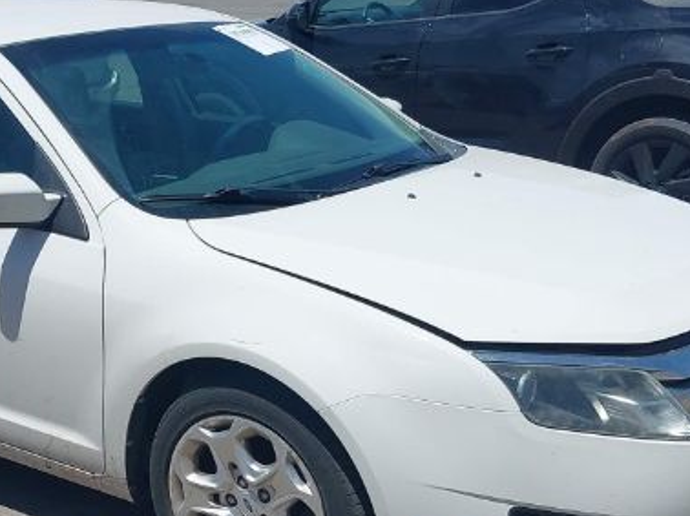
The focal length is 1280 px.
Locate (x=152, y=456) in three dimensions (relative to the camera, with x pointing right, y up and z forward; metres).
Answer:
(-0.56, -0.58, 3.65)

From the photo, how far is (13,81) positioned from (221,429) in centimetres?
134

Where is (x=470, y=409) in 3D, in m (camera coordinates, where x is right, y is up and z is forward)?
(0.30, -0.37, 3.13)

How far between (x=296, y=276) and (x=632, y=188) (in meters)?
1.62

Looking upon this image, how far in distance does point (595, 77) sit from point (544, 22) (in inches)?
18.6

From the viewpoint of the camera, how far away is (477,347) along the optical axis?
318 centimetres

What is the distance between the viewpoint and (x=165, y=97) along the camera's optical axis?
4228 millimetres

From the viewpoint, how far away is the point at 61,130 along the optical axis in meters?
3.87

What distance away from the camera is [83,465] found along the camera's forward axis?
3827 millimetres

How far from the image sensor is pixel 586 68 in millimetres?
7334

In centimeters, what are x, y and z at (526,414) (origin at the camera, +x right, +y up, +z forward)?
(44, -38, 313)

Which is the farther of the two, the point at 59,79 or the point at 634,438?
the point at 59,79

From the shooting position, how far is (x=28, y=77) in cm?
401

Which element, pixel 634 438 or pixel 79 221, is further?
pixel 79 221

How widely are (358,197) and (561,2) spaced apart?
12.8 feet

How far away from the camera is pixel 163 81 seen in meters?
4.30

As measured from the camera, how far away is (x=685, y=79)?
7.02 m

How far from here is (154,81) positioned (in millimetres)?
4277

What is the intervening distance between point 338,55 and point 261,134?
4138 mm

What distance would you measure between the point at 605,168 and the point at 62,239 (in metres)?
4.24
